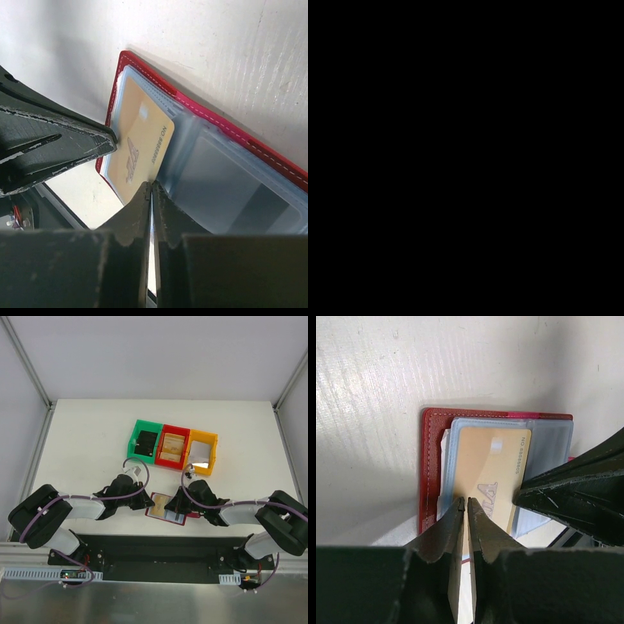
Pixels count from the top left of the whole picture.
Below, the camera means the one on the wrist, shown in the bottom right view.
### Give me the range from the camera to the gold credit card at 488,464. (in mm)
Maybe 154mm.

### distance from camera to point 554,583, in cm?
Around 3.0cm.

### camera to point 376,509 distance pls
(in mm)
I'd say 120mm.

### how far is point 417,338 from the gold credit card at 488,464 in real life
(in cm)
About 7.7cm.

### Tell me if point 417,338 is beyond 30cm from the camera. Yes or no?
no

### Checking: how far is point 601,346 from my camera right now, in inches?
That's 10.0in.

